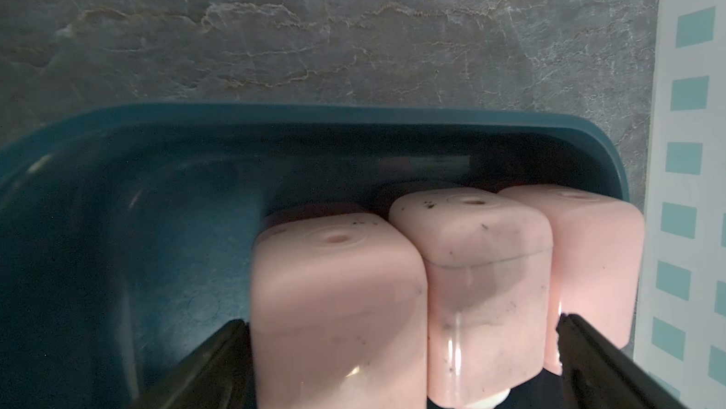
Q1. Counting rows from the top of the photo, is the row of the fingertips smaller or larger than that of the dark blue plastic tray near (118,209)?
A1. Larger

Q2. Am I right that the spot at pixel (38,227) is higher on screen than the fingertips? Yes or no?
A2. Yes

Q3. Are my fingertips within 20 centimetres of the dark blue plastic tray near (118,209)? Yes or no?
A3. Yes

